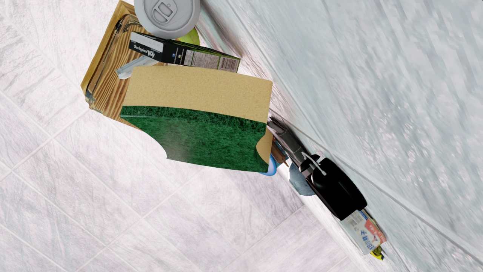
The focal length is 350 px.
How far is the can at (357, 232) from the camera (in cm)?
55.4
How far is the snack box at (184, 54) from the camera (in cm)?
51.9
